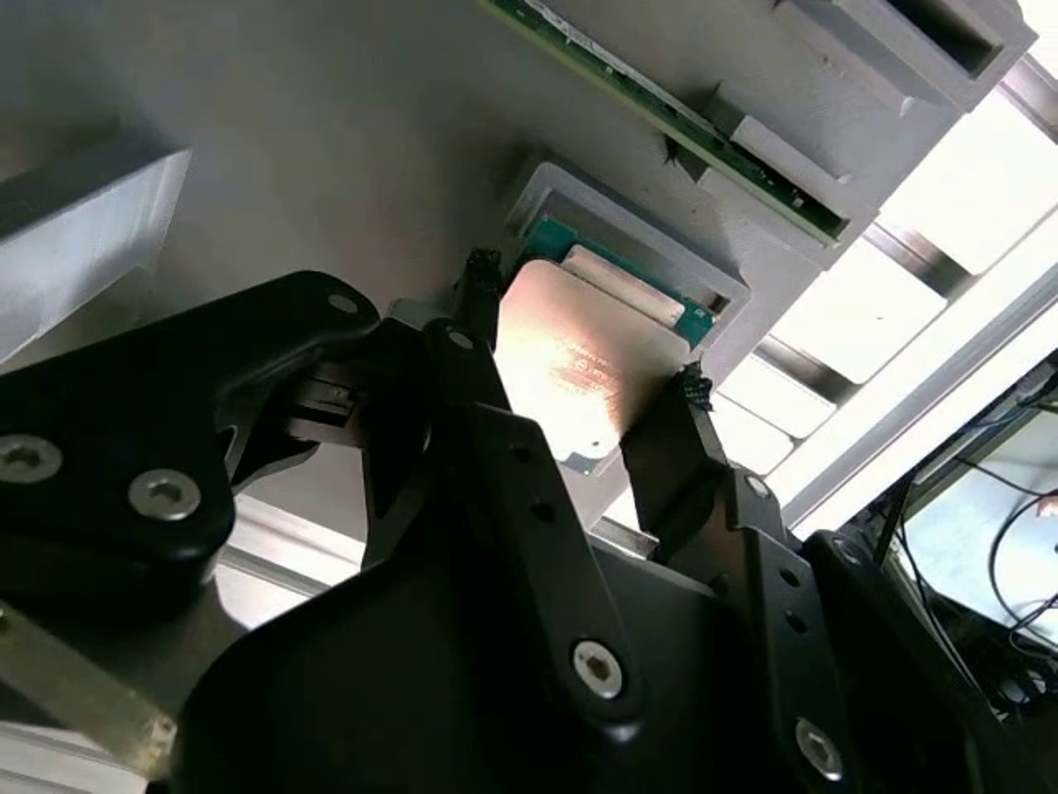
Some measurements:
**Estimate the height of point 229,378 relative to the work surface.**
8.1 centimeters

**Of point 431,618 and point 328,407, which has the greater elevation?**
Point 431,618

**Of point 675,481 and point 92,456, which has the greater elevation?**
Point 92,456

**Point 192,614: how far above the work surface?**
11.0 centimeters

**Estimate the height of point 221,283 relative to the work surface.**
0.0 centimeters

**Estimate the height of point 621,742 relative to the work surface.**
12.2 centimeters

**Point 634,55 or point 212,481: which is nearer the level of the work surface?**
Point 634,55

